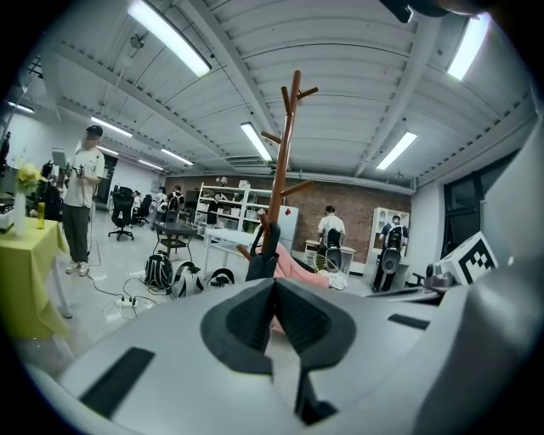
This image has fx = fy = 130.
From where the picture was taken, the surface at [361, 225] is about 3.07 metres away.
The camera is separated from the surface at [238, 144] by 2.98 metres.
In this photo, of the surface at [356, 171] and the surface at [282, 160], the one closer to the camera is the surface at [282, 160].
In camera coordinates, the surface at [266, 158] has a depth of 2.76 metres.
